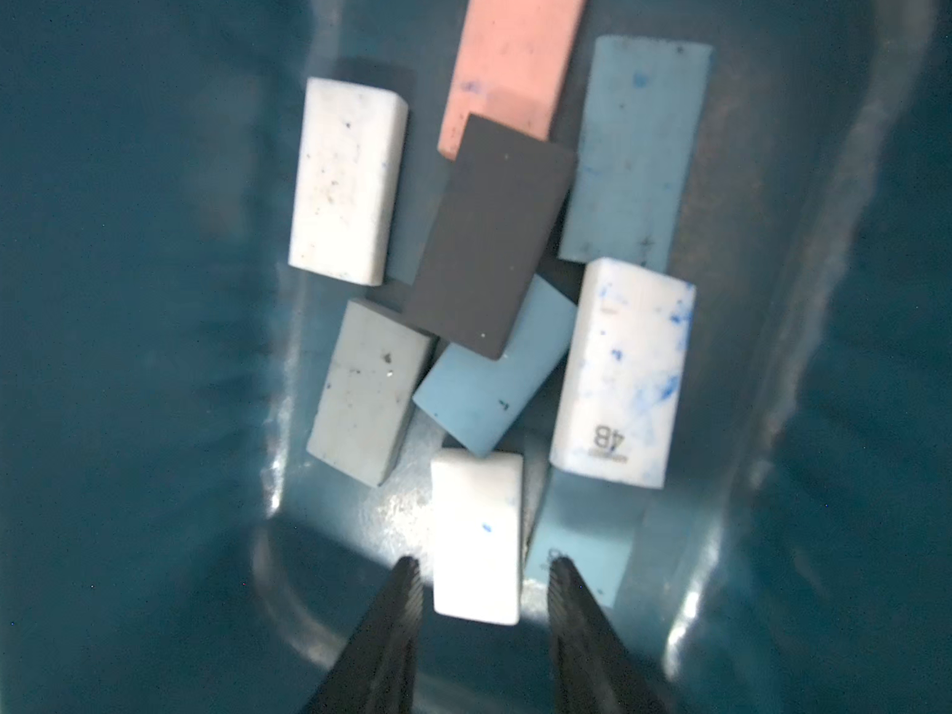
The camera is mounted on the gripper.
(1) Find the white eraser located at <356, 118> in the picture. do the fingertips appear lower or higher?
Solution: In the picture, the fingertips appear lower than the white eraser located at <356, 118>.
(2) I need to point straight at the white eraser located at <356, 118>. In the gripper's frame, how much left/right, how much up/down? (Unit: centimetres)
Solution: To line the gripper up with the white eraser located at <356, 118> in its own frame, it should move 3.3 cm left and 8.9 cm up.
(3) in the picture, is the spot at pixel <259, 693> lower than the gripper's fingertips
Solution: Yes.
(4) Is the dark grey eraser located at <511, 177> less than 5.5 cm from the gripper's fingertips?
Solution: no
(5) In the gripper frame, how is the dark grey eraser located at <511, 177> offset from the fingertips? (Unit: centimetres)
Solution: Move the gripper 0.4 cm right, 7.8 cm up and 3.1 cm forward.
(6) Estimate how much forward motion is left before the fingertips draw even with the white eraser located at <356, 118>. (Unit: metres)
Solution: Around 0.050 m to go.
